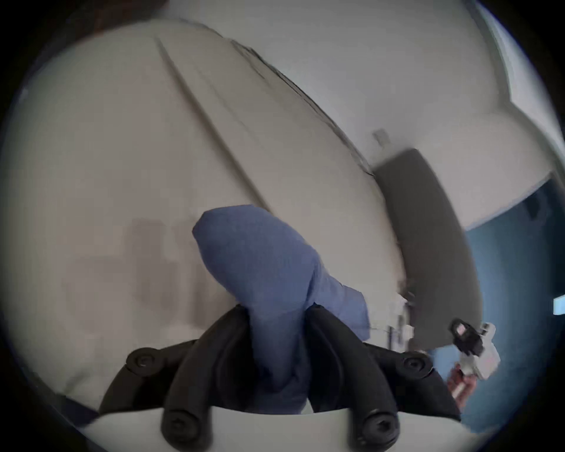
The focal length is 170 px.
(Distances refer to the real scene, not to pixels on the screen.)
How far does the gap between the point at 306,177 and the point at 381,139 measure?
3.955ft

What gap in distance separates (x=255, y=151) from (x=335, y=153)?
0.545 m

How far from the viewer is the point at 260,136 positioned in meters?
0.380

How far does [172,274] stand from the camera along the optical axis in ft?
0.549

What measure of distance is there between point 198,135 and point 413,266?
1.226 m

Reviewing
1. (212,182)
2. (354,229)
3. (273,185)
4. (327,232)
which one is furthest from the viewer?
(354,229)

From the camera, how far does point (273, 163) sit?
1.227 ft

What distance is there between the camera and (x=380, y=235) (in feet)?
2.434

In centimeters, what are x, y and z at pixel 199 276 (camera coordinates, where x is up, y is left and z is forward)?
(-6.3, 10.6, 18.9)

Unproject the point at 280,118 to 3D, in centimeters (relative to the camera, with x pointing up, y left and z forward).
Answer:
(37.1, 0.9, 49.8)

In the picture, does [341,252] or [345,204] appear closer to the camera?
[341,252]

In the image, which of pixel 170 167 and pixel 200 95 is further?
pixel 200 95

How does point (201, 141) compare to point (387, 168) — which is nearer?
point (201, 141)

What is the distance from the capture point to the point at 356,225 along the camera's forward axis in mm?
571

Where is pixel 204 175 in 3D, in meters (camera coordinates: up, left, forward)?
(0.083, 0.126, 0.242)

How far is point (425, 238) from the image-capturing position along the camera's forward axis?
826 mm

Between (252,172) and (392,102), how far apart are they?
130.7 cm

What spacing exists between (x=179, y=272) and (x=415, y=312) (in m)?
1.156

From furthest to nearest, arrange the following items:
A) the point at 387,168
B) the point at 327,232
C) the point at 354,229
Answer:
the point at 387,168
the point at 354,229
the point at 327,232

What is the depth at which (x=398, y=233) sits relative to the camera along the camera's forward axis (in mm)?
1011

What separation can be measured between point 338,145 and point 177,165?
88.8 centimetres

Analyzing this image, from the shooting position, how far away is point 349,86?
0.825 metres

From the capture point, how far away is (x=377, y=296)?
0.503 m
